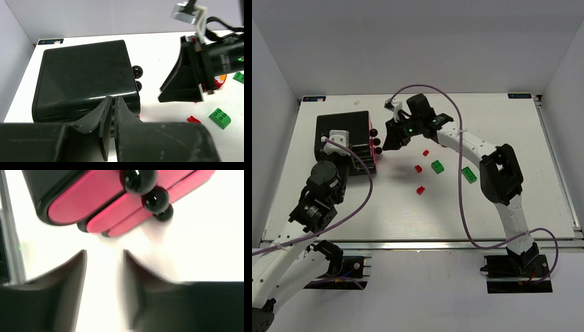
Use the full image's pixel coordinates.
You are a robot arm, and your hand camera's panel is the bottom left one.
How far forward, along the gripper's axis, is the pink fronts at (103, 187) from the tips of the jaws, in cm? 4 cm
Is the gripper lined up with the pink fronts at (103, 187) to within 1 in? no
